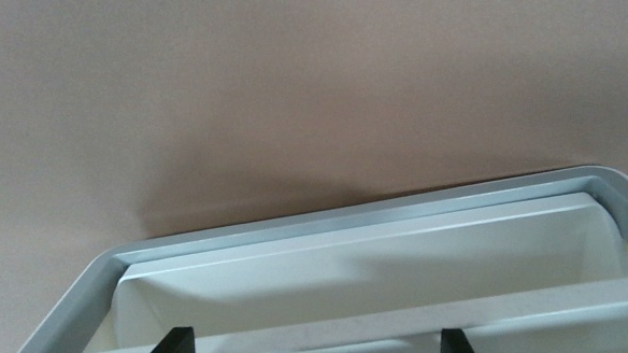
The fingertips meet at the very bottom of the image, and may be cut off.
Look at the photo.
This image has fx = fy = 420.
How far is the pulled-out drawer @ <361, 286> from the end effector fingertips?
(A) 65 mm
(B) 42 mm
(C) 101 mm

(A)

